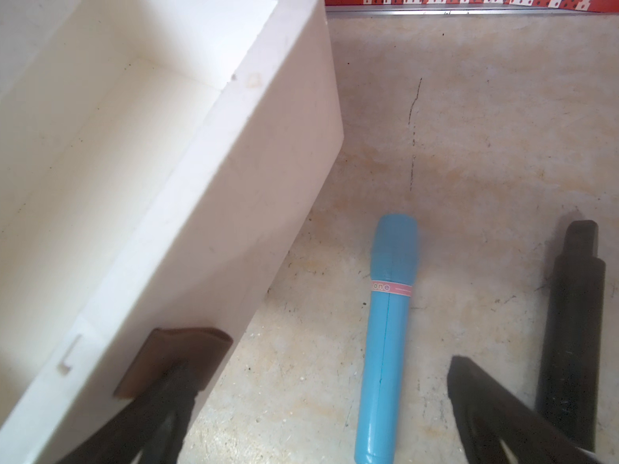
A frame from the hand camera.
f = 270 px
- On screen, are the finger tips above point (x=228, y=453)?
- yes
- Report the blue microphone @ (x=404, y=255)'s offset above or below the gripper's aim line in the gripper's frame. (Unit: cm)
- down by 4.0 centimeters
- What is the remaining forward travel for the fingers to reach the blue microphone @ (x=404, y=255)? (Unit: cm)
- 15.0 centimeters
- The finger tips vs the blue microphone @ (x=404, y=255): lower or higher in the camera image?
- lower
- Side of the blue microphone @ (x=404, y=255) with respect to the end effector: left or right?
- right
